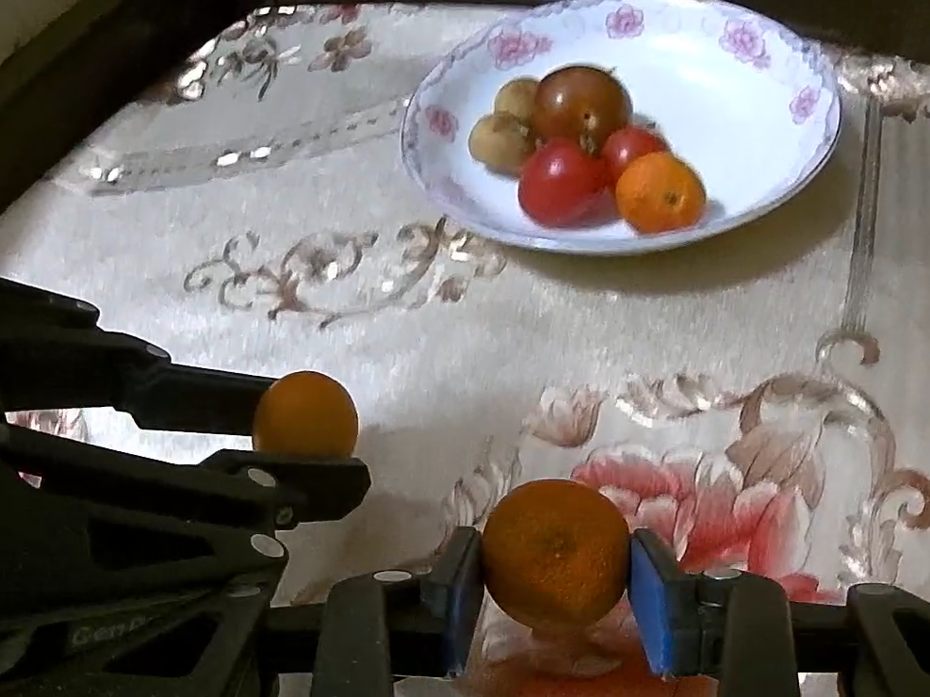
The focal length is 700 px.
Prompt: For my lab report, what is the width of the red tomato? Answer in cm.
Response: approximately 2.8 centimetres

Prompt: If I drew a straight line from the red tomato seen at x=562, y=181 to the bumpy round orange mandarin seen at x=555, y=551, how long would it be? Answer in cm.
Response: approximately 15.6 centimetres

Prompt: Estimate depth: the shiny flowery cloth. Answer in cm.
Response: approximately 23.8 centimetres

